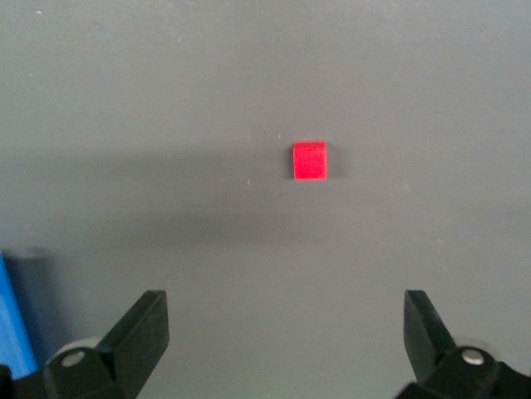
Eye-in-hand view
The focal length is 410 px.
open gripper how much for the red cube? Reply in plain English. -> The estimated width of the red cube is 38 millimetres.
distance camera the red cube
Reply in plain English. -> Looking through the camera, the red cube is about 459 millimetres away.
